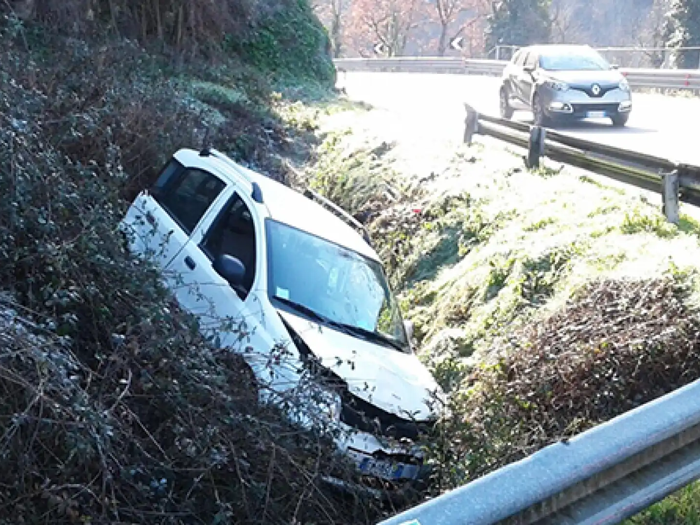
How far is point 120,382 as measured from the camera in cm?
459

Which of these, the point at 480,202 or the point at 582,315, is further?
the point at 480,202

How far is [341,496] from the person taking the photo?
5203 millimetres

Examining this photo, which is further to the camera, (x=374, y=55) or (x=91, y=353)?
(x=374, y=55)

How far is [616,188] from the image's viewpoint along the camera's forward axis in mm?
11056

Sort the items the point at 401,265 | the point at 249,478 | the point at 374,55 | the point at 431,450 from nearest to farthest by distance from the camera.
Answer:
the point at 249,478 < the point at 431,450 < the point at 401,265 < the point at 374,55

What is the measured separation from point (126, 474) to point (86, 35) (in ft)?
50.2

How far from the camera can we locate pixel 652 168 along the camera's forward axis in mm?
9711

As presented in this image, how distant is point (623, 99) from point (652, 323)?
44.3 ft

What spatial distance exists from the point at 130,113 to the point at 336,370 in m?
5.84

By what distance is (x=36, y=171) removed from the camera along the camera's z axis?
5.90 m

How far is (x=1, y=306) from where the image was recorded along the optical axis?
4.49 metres

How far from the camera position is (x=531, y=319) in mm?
7596

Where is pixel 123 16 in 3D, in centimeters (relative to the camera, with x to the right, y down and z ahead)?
(-488, -531, 1895)

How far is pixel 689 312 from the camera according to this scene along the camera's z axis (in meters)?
6.68

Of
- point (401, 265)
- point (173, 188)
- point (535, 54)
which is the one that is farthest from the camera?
point (535, 54)

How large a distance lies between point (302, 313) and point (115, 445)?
8.41ft

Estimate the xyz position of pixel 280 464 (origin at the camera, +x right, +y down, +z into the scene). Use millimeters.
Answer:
(-377, 1102, 4824)

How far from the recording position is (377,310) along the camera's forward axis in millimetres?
7280

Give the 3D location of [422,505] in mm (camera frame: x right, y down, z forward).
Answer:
(214, 719, 2640)

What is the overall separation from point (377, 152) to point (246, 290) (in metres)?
8.35

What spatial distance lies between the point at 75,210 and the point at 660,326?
4266mm
